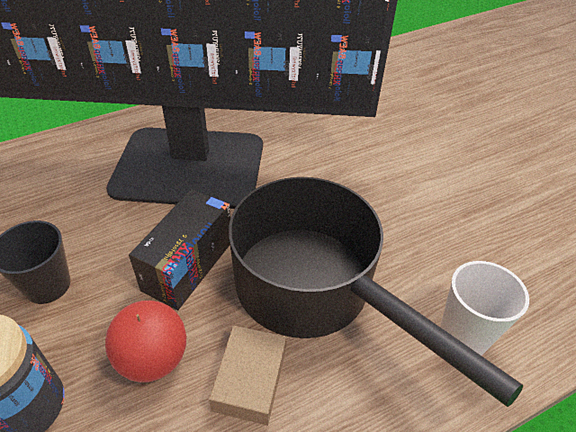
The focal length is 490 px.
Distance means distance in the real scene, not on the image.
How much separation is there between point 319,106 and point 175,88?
0.638 ft

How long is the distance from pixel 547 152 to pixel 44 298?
2.501 ft

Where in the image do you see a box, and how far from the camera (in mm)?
[182,248], 544 mm

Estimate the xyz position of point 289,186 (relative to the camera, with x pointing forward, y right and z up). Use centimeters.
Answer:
(60.5, 0.1, 3.6)

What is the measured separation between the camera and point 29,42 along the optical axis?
610 millimetres

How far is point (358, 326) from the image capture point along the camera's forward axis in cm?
56.7

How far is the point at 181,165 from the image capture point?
0.74 metres

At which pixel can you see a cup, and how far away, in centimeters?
[485, 298], 53.7 centimeters

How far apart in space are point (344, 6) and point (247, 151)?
0.28 m

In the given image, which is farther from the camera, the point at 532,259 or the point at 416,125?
the point at 416,125

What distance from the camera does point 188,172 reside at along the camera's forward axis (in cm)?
72.8

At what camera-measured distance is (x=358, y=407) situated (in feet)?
1.65

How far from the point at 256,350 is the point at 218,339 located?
0.203ft

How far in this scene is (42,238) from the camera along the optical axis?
0.57m

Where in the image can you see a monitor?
(186, 73)

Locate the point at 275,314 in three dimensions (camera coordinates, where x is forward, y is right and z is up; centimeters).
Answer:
(52.6, -1.4, -10.7)

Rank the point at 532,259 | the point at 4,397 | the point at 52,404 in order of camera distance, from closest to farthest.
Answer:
the point at 4,397, the point at 52,404, the point at 532,259

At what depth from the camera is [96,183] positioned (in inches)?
28.39

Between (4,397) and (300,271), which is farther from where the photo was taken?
(300,271)

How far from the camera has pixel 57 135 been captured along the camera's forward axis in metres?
0.80
